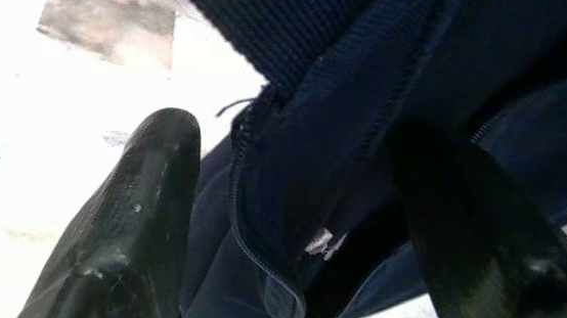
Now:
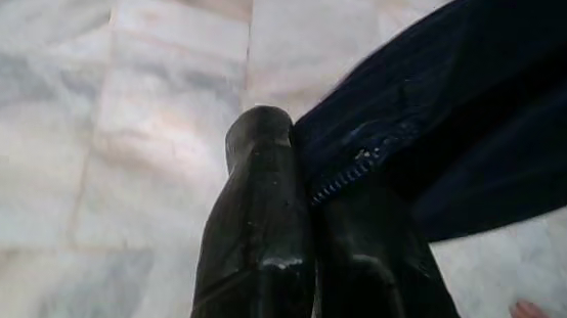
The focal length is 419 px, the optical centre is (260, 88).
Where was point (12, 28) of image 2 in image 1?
out of view
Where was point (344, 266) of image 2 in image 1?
on the gripper
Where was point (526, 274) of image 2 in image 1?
hidden
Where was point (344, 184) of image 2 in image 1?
on the gripper
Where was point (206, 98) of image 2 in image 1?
hidden
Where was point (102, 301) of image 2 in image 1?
out of view
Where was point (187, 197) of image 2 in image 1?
hidden
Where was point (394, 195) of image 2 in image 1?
on the gripper
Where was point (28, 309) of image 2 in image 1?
out of view
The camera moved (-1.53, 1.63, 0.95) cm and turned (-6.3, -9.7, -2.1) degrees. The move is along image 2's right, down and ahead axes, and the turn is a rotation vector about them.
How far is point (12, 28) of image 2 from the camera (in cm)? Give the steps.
Match in image 1: out of view, so can't triangulate
Estimated depth ≈ 82.9 cm
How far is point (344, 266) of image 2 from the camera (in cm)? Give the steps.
Match in image 1: it moves with the camera, so can't triangulate
Estimated depth ≈ 5.8 cm
